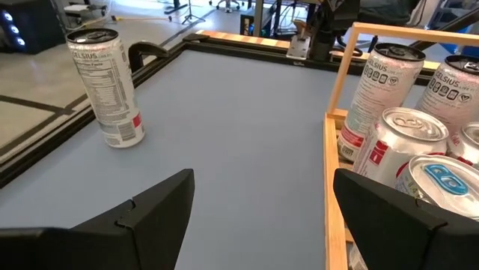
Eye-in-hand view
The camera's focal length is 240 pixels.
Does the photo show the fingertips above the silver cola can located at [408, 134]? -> No.
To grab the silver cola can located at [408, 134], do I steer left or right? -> right
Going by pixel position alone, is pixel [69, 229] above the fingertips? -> No.
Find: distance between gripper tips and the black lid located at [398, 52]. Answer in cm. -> Estimated at 27.9 cm.
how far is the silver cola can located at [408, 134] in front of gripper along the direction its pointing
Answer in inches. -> 4.1 in more.
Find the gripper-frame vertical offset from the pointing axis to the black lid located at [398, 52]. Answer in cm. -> You'd move 5.3 cm up.
